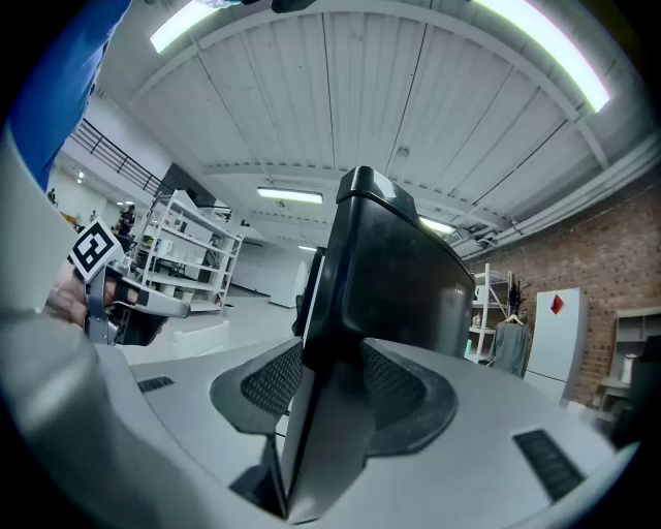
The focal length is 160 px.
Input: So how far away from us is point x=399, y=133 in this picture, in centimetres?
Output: The depth is 135.5 centimetres.
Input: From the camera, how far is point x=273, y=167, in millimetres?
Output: The camera is 2245 millimetres from point x=273, y=167.
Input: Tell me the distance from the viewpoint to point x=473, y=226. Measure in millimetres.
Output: It's about 2437 millimetres away.
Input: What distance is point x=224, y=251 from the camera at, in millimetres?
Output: Maybe 3238 millimetres.
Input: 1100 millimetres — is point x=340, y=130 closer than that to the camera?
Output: Nope.
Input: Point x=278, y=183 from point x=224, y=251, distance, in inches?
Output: My estimate is 79.6 inches.
